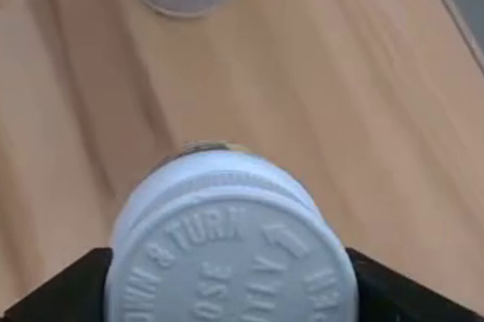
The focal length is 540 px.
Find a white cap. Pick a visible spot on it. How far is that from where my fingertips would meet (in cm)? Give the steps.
Where the fingertips would meet: pixel (229, 268), depth ≈ 10.9 cm
White cap: pixel (232, 289), depth ≈ 8.8 cm
Ahead = object depth - fingertip depth = 8.8 - 10.9 = -2.1 cm
Right of the fingertips ≈ -0.2 cm
Down from the fingertips ≈ 0.0 cm
Distance = √(ahead² + right² + down²) = √((-2.1)² + (-0.2)² + 0.0²) = 2.1 cm
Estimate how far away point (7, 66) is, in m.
0.35
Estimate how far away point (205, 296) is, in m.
0.09
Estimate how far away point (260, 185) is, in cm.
9.0
